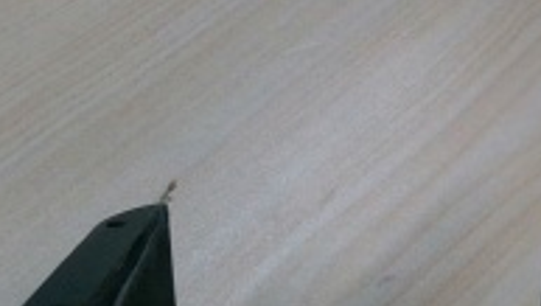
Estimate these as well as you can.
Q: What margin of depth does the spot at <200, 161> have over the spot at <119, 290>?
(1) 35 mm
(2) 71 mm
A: 2
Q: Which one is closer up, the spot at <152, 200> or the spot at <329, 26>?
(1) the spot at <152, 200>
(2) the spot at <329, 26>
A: 1
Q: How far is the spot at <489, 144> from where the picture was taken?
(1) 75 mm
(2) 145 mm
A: 2
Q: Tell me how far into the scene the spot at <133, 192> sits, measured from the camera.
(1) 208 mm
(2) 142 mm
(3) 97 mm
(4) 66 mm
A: 2
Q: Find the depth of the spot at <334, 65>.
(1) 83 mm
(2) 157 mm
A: 2
